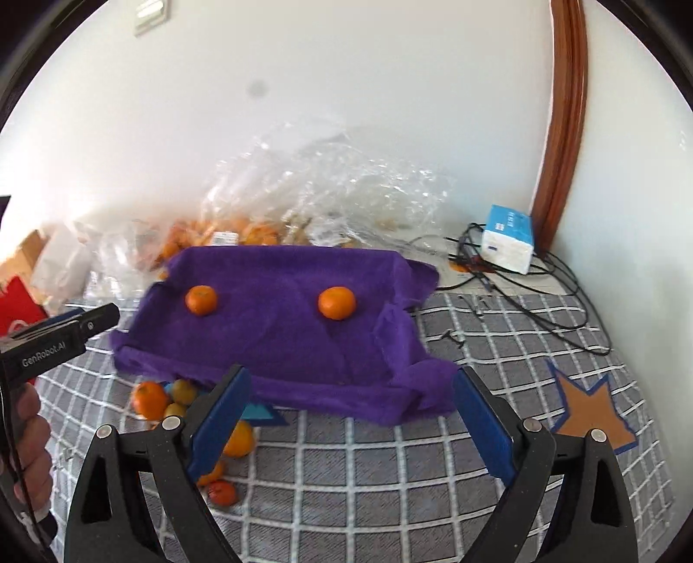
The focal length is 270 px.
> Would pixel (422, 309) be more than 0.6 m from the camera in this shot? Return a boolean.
False
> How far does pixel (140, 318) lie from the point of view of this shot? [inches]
It's 10.2 in away.
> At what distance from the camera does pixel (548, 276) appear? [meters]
Approximately 0.390 m.
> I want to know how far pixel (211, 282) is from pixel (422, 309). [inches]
It comes to 11.7 in.
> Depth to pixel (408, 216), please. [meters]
Roughly 0.421 m from the viewpoint.
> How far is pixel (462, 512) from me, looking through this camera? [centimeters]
15.0 cm.
